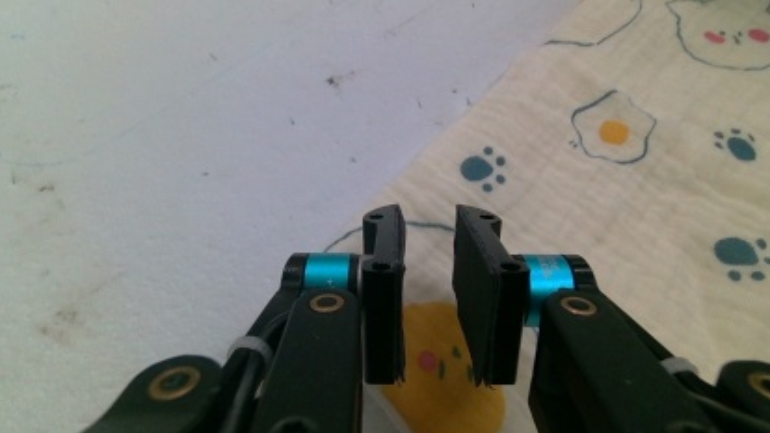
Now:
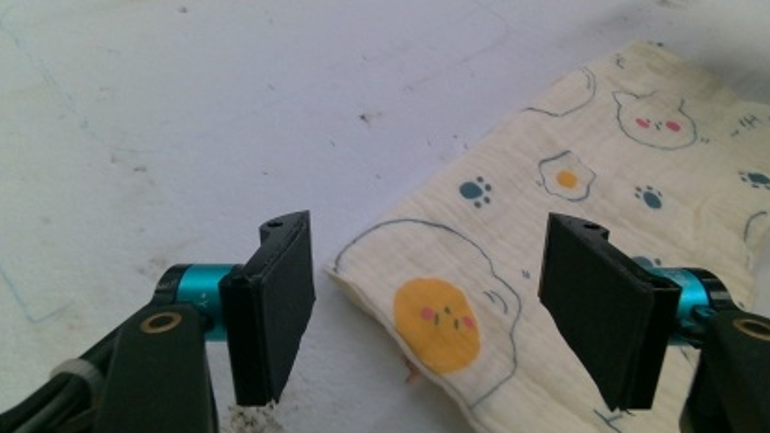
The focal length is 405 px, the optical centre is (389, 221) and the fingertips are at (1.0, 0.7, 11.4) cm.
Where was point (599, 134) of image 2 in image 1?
[654, 62]
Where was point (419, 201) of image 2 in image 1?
[405, 193]
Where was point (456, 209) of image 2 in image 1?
[457, 197]
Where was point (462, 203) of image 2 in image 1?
[465, 188]
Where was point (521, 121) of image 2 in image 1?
[542, 59]
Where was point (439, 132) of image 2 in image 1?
[433, 88]
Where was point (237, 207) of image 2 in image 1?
[169, 225]
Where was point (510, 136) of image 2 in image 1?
[528, 82]
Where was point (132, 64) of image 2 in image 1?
[41, 49]
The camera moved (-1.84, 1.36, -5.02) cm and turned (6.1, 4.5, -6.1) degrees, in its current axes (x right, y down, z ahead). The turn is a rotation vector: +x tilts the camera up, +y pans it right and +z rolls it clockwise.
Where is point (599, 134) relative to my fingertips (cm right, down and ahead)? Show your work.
In image 1: (654, 62)
Lens distortion: small
Corrected for the turn = (654, 62) rotated by (-6.1, -4.5, 6.1) degrees = (615, 141)
Disparity in x = 615 - 599 = 16 px
Pixels from centre = 615 - 389 = 226 px
Depth = (focal length * move right - pixels from centre * move ahead) / disparity = (405 * (-1.84) - 226 * (-5.02)) / 16 = (-745.2 - (-1134.52)) / 16 = 389.32 / 16 = 24.3 cm
Right of the camera = (x - centre x) * depth / focal length = (599 - 389) * 24.3 / 405 = 12.6 cm
Down from the camera = (y - centre y) * depth / focal length = (134 - 221) * 24.3 / 405 = -5.2 cm
From the fingertips = (right, down, depth) - fingertips = (12.6, -5.2, 24.3) - (1.0, 0.7, 11.4) = (11.6, -5.9, 12.9) cm
Between the fingers? no
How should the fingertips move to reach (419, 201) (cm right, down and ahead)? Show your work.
In image 1: (405, 193)
Lens distortion: small
Corrected for the turn = (405, 193) rotated by (-6.1, -4.5, 6.1) degrees = (374, 236)
Disparity in x = 374 - 419 = -45 px
Pixels from centre = 374 - 389 = -15 px
Depth = (focal length * move right - pixels from centre * move ahead) / disparity = (405 * (-1.84) - (-15) * (-5.02)) / (-45) = (-745.2 - 75.3) / (-45) = -820.5 / (-45) = 18.2 cm
Right of the camera = (x - centre x) * depth / focal length = (419 - 389) * 18.2 / 405 = 1.3 cm
Down from the camera = (y - centre y) * depth / focal length = (201 - 221) * 18.2 / 405 = -0.9 cm
From the fingertips = (right, down, depth) - fingertips = (1.3, -0.9, 18.2) - (1.0, 0.7, 11.4) = (0.3, -1.6, 6.8) cm
Between the fingers? no
